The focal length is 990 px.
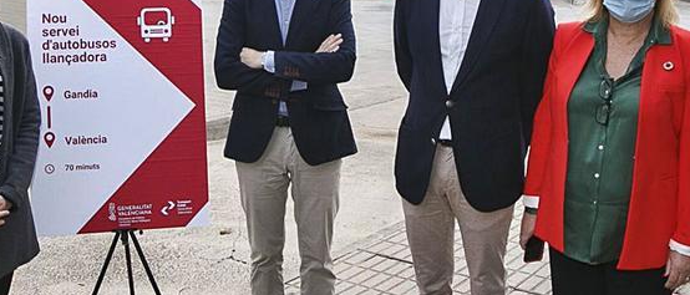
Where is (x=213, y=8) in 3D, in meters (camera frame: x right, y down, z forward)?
(-3.52, -3.72, 26.33)

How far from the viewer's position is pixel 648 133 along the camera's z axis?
3198mm

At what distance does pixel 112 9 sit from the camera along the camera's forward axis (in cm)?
397

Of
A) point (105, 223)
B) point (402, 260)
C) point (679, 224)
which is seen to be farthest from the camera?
point (402, 260)

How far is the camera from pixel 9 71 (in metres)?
3.43

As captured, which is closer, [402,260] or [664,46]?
[664,46]

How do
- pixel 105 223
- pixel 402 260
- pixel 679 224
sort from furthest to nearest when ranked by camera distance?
pixel 402 260 → pixel 105 223 → pixel 679 224

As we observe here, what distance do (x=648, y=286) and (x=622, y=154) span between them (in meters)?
0.46

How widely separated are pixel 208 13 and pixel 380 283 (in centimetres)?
2001

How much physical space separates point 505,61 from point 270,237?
48.2 inches

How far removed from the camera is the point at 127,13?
3.99 meters

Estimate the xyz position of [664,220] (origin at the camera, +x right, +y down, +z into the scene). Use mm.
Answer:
(1018, 237, 3257)

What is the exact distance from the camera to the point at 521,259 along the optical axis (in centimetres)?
617

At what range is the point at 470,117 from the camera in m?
3.63

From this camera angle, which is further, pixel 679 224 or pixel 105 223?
pixel 105 223

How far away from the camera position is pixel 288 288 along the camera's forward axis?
18.3 feet

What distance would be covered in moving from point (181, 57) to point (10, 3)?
473 inches

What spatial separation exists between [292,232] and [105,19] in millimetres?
3186

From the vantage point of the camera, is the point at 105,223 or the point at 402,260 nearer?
the point at 105,223

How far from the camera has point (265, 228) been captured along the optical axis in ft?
13.5

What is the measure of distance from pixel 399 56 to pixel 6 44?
152cm

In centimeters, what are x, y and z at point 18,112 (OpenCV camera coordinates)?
(-120, -13, 355)

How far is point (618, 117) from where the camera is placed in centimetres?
325
